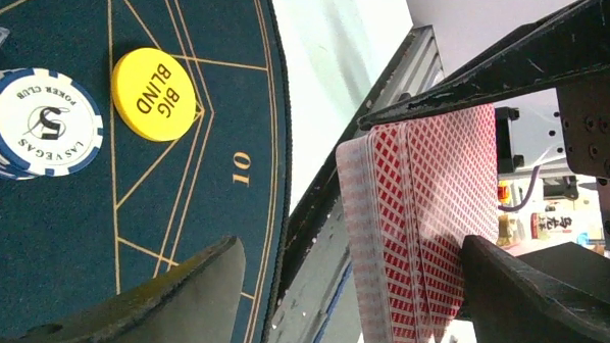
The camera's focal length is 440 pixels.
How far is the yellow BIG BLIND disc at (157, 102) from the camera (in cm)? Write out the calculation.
True span ≈ 4.9 cm
Endpoints: (132, 51), (175, 138)
Span in the image = sqrt((175 - 132)^2 + (138 - 51)^2) = 97 px
Depth = focal length * true span / span in the image = 440 * 4.9 / 97 = 22.2 cm
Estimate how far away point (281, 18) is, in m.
0.360
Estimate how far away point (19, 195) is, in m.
0.180
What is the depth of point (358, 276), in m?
0.110
